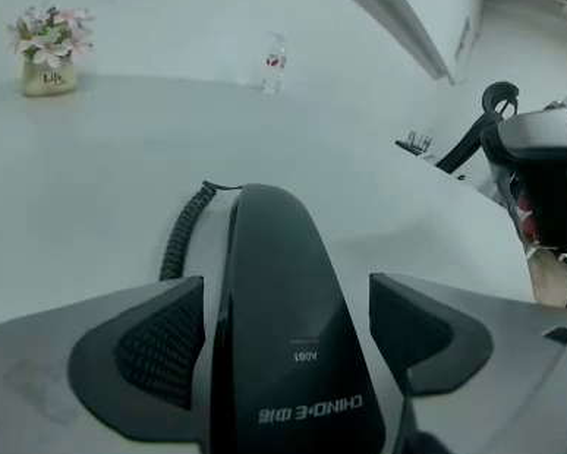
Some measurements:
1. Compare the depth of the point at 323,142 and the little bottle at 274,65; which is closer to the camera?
the point at 323,142
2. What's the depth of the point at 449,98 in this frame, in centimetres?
229 cm
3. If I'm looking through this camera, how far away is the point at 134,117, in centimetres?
29 cm
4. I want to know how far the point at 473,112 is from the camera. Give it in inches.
85 in
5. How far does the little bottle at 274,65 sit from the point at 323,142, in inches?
16 in
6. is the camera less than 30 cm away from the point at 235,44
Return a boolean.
false
